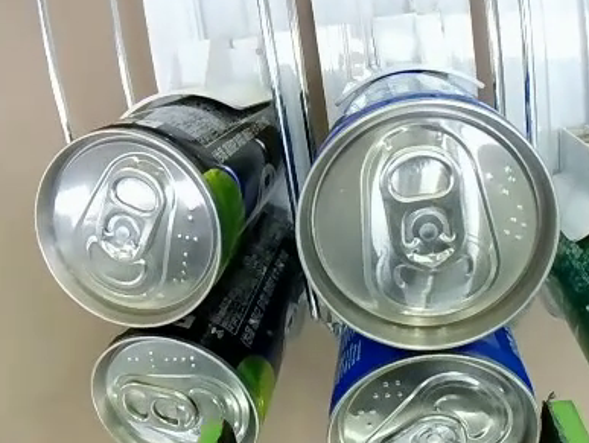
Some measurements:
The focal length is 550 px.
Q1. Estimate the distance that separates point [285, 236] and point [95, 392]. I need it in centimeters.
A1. The distance is about 9.3 centimeters.

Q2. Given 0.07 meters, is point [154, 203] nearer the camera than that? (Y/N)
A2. N

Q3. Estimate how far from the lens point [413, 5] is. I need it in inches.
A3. The camera is 8.4 inches from point [413, 5].

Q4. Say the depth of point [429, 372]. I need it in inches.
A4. 4.5 inches.

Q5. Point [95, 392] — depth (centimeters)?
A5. Roughly 15.5 centimeters from the viewpoint.

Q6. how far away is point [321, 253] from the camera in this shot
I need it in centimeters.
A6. The depth is 10.8 centimeters.

